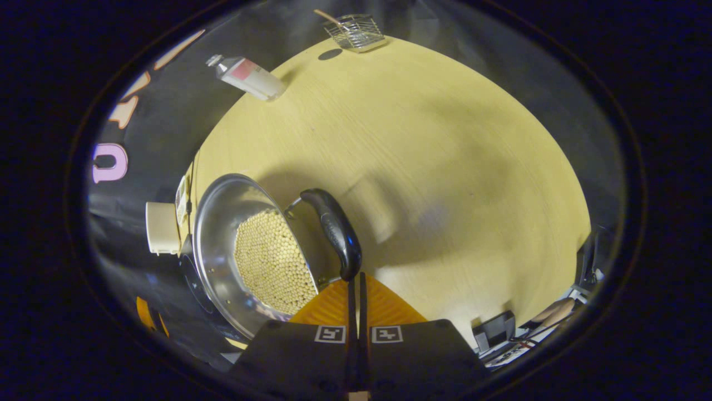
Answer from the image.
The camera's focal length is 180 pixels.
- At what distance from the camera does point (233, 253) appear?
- About 261 mm from the camera.
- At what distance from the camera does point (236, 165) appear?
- About 296 mm from the camera.
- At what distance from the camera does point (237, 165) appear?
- About 294 mm from the camera.
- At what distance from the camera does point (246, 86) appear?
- About 211 mm from the camera.
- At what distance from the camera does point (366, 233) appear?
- About 195 mm from the camera.
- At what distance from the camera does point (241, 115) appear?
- About 321 mm from the camera.
